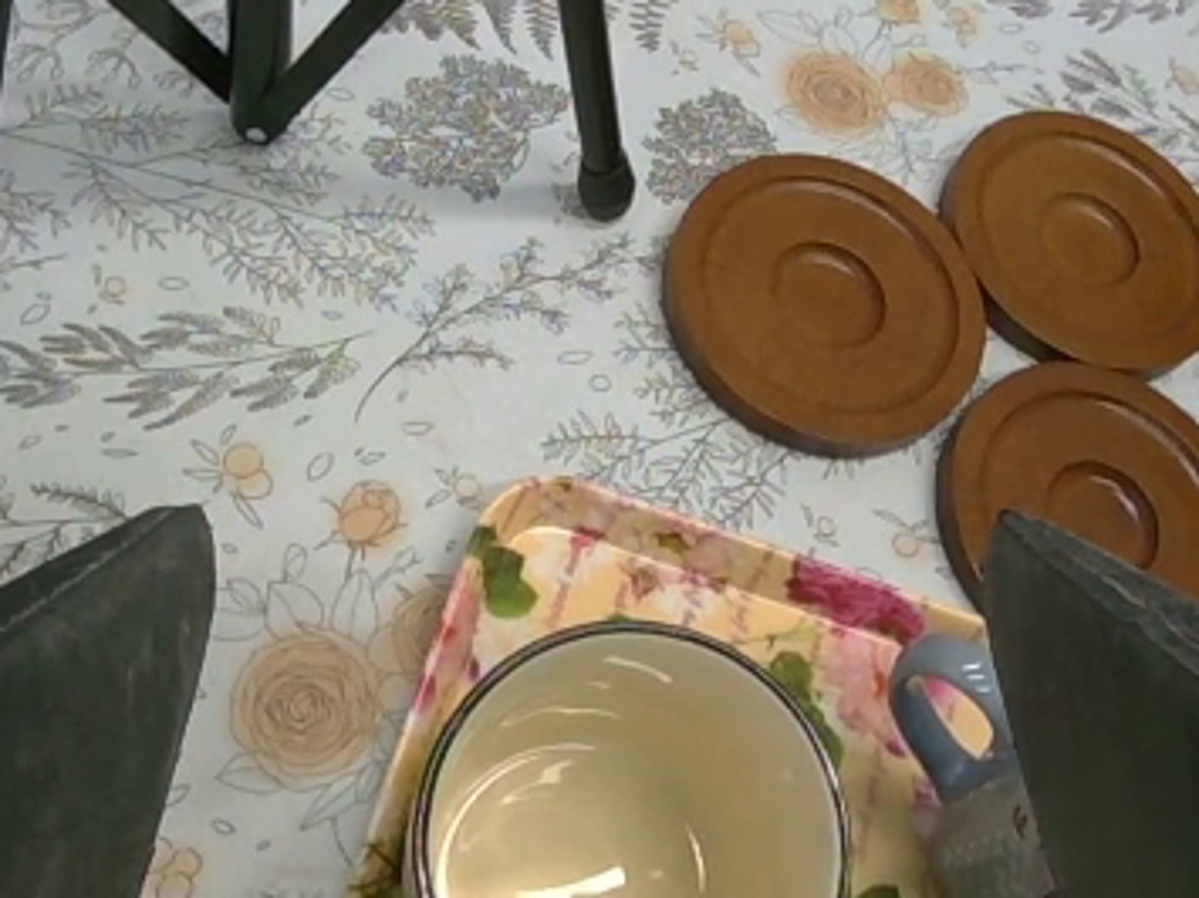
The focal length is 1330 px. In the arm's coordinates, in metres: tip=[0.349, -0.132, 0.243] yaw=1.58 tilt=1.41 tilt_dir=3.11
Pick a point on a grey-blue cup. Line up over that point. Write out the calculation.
Grey-blue cup: at (987, 845)
Where the gripper would land: (440, 800)
Gap right in the picture ≈ 0.137 m
Gap up in the picture ≈ 0.006 m (measured in the arm's xy plane; from this camera angle, the point appears below the landing spot)
Picture right, in the arm's axes = (cos(yaw), sin(yaw)) = (cos(1.58), sin(1.58)) = (-0.009, 1.000)
Picture up, in the arm's axes = (-sin(yaw), cos(yaw)) = (-1.000, -0.009)
Move = gap right · picture right + gap up · picture up = 0.137 · (-0.009, 1.000) + 0.006 · (-1.000, -0.009) = (-0.007, 0.137) m
Goal = tip + move = (0.349, -0.132) + (-0.007, 0.137) = (0.342, 0.005) m
Distance to move = √((-0.007)² + 0.137²) = 0.137 m
Lined up to begin with (within 0.02 m)? 0.137 ≥ 0.02, so no
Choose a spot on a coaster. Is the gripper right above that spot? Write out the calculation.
Coaster: at (822, 305)
Where the gripper would land: (440, 800)
Gap right in the picture ≈ 0.123 m
Gap up in the picture ≈ 0.184 m
Picture right, in the arm's axes = (cos(yaw), sin(yaw)) = (cos(1.58), sin(1.58)) = (-0.009, 1.000)
Picture up, in the arm's axes = (-sin(yaw), cos(yaw)) = (-1.000, -0.009)
Move = gap right · picture right + gap up · picture up = 0.123 · (-0.009, 1.000) + 0.184 · (-1.000, -0.009) = (-0.185, 0.121) m
Goal = tip + move = (0.349, -0.132) + (-0.185, 0.121) = (0.164, -0.011) m
Distance to move = √((-0.185)² + 0.121²) = 0.221 m
Lined up (within 0.02 m)? 0.221 ≥ 0.02, so no
